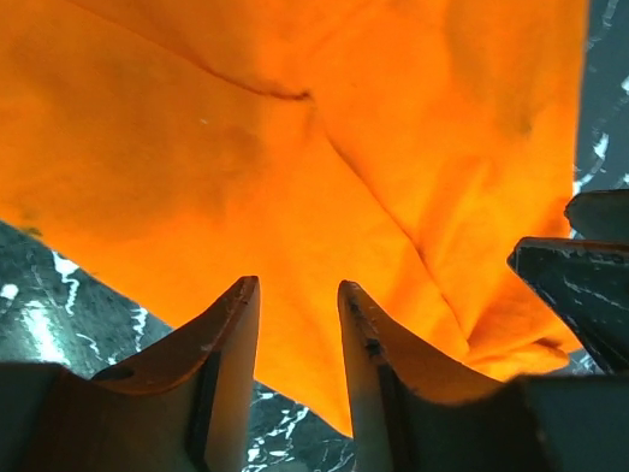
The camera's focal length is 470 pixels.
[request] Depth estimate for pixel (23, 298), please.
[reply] About 6.4in from the camera.
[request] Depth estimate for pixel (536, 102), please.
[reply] About 7.7in from the camera.
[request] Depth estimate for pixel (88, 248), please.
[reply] About 6.1in from the camera.
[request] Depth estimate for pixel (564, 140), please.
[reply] About 8.6in from the camera.
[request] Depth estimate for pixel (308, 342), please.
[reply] About 9.2in from the camera.
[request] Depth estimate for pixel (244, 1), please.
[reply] About 5.0in from the camera.
